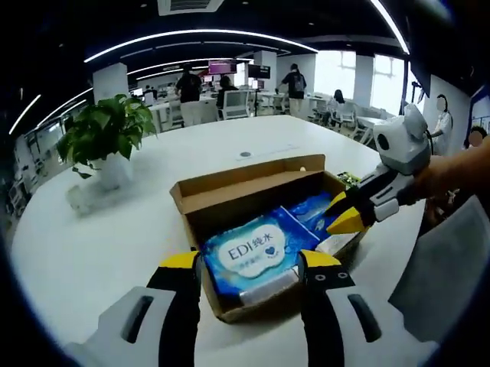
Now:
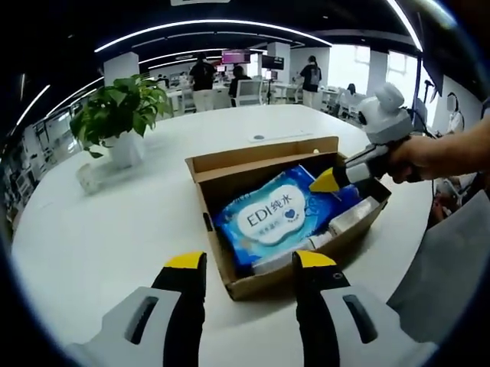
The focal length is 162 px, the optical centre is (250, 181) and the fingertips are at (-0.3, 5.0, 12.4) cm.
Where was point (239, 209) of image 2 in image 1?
[221, 242]
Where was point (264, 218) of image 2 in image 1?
[245, 253]
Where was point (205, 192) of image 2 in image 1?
[191, 223]
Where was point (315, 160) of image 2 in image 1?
[303, 182]
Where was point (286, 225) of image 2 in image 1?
[266, 260]
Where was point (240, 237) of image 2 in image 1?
[221, 269]
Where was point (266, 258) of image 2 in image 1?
[247, 289]
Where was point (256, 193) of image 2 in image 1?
[239, 229]
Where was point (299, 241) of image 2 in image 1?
[280, 274]
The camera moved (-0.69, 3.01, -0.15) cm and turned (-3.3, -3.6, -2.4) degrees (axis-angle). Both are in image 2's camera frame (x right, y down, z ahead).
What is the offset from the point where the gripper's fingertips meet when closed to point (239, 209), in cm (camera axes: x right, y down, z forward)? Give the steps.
Same point in image 1: (221, 242)
Lens distortion: too large to triangulate
Depth ≈ 23.9 cm
Right of the camera = (x - centre x) * depth / focal length = (239 - 250) * 23.9 / 162 = -1.6 cm
Down from the camera = (y - centre y) * depth / focal length = (209 - 181) * 23.9 / 162 = 4.1 cm
From the fingertips = (right, down, depth) - fingertips = (-1.6, 4.1, 23.9) - (-0.3, 5.0, 12.4) = (-1.3, -0.9, 11.5) cm
Is that point where the fingertips would close? no
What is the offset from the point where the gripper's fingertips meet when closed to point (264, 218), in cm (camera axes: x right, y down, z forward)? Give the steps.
Same point in image 1: (245, 253)
Lens distortion: too large to triangulate
Depth ≈ 22.3 cm
Right of the camera = (x - centre x) * depth / focal length = (264 - 250) * 22.3 / 162 = 1.9 cm
Down from the camera = (y - centre y) * depth / focal length = (218 - 181) * 22.3 / 162 = 5.1 cm
From the fingertips = (right, down, depth) - fingertips = (1.9, 5.1, 22.3) - (-0.3, 5.0, 12.4) = (2.2, 0.1, 9.9) cm
Is that point where the fingertips would close? no
